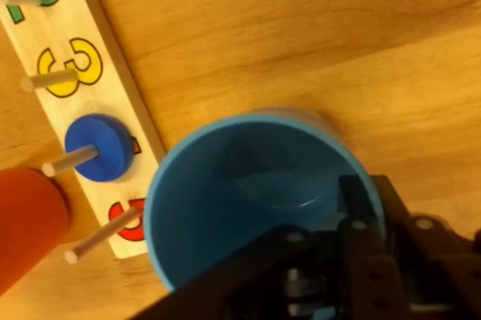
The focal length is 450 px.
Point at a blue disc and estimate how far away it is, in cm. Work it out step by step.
Pixel: (110, 148)
Edges: (85, 115), (117, 179)
Size in the image = sqrt((117 - 85)^2 + (179 - 115)^2) = 72 px
Physical size: about 3.7 cm
Depth = focal length * physical size / size in the image = 450 * 3.7 / 72 = 23.1 cm
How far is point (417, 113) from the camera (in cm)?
21.5
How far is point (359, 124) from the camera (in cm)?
22.4
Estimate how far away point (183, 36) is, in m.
0.232
